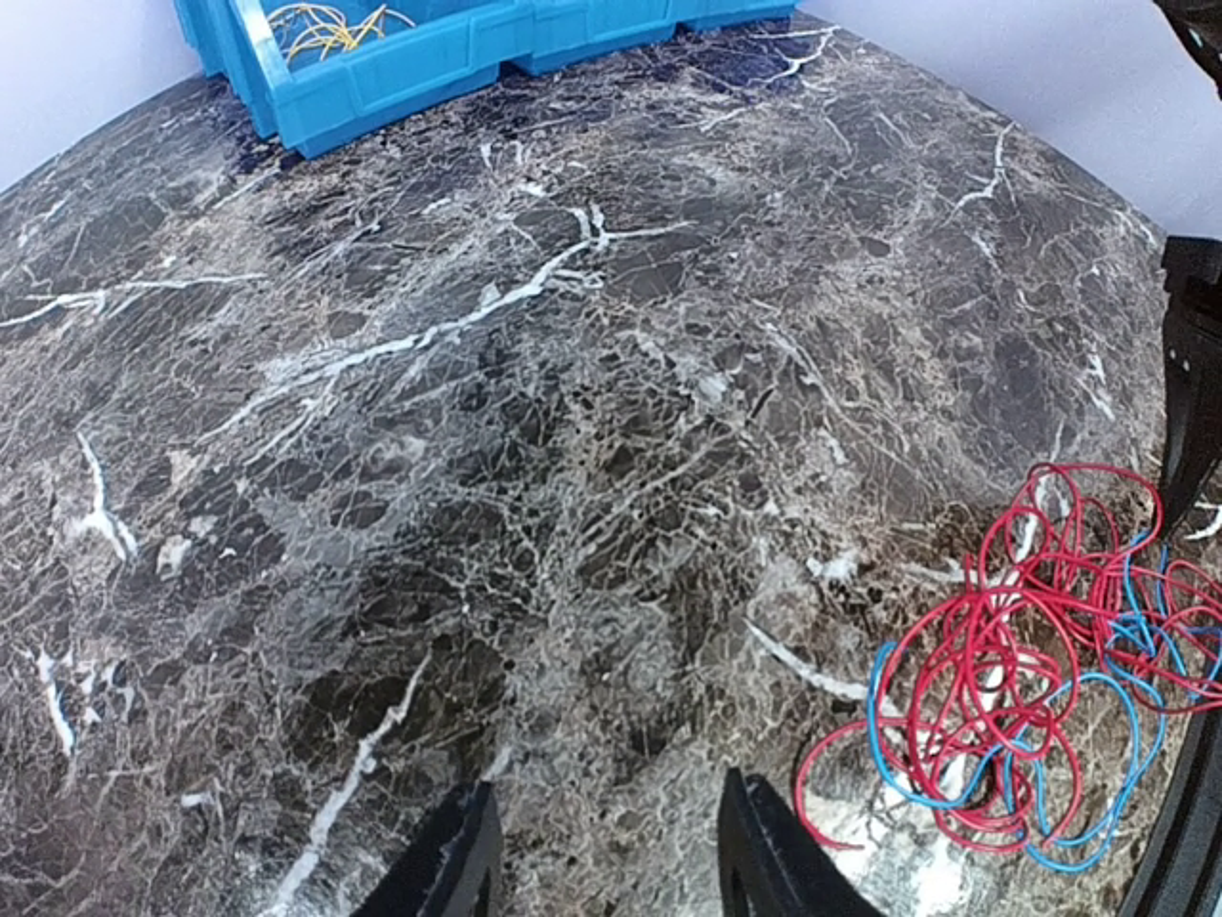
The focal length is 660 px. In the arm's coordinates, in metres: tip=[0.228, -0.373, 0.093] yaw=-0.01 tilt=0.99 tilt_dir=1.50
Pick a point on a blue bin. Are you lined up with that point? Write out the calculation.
Blue bin: at (319, 104)
Where the gripper would land, going straight down: (583, 819)
Offset right in the image ≈ -0.132 m
Offset up in the image ≈ 0.285 m
Image right, in the arm's axes = (cos(yaw), sin(yaw)) = (cos(-0.01), sin(-0.01)) = (1.000, -0.010)
Image up, in the arm's axes = (-sin(yaw), cos(yaw)) = (0.010, 1.000)
Move = offset right × image right + offset up × image up = -0.132 × (1.000, -0.010) + 0.285 × (0.010, 1.000) = (-0.129, 0.286) m
Goal = tip + move = (0.228, -0.373) + (-0.129, 0.286) = (0.099, -0.087) m
Length of the move = √((-0.129)² + 0.286²) = 0.314 m
Lined up (within 0.02 m)? 0.314 ≥ 0.02, so no
